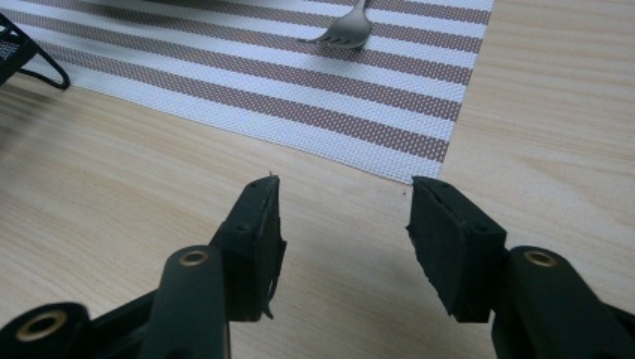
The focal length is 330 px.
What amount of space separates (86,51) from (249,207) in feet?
0.693

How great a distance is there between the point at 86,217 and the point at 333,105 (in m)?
0.127

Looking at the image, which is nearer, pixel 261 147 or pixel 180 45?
pixel 261 147

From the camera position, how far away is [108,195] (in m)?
0.153

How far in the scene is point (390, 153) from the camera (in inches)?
5.58

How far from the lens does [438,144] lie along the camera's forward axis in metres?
0.141

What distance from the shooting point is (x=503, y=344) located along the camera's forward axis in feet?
0.215

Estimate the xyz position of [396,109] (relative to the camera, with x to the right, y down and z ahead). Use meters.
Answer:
(0.037, -0.033, 0.153)

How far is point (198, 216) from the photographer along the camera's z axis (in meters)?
0.141

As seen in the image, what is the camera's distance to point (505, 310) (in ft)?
0.216

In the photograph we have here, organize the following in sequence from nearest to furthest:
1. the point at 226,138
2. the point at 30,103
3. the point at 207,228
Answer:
the point at 207,228 → the point at 226,138 → the point at 30,103

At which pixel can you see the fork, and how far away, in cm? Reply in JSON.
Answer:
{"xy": [346, 30], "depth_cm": 17.8}

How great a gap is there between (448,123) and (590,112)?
58 millimetres

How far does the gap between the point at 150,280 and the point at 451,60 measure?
0.171 meters

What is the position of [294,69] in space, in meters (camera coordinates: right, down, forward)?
(-0.012, -0.059, 0.176)

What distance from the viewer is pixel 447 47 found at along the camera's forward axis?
0.168 meters

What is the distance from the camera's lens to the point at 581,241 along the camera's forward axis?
0.372 feet

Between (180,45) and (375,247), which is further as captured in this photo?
(180,45)
